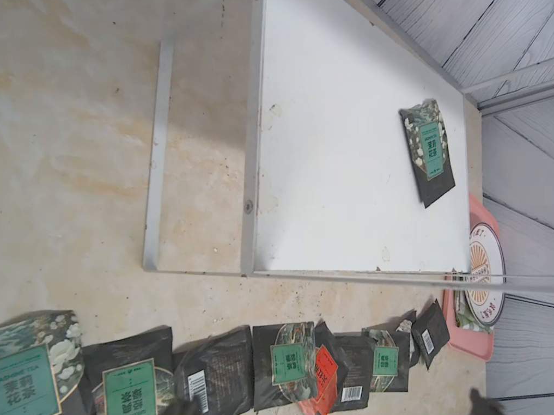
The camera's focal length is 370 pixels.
camera to the green label at pixel x=429, y=148 distance pls
No need to be exact. Approx. 35 cm
Relative to my gripper, is the green label at pixel x=429, y=148 on the left or the right? Right
